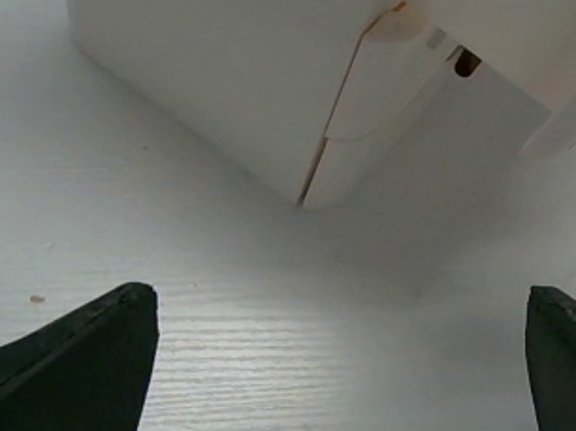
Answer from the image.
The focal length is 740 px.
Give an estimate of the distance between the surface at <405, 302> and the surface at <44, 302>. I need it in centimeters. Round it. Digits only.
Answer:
19
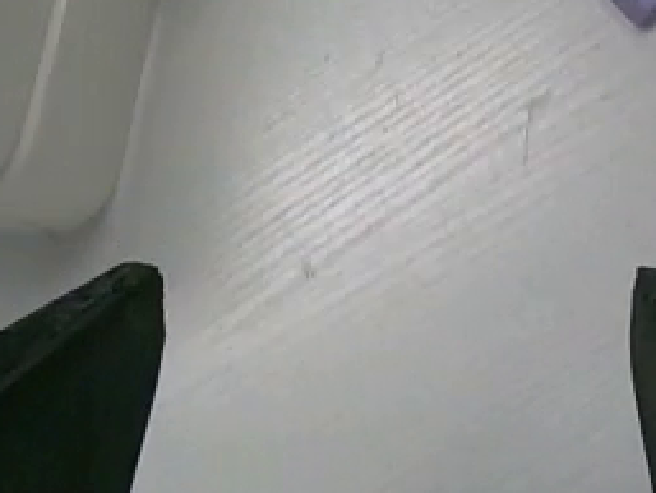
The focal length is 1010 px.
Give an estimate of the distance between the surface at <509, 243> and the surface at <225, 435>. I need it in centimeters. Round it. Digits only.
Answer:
12
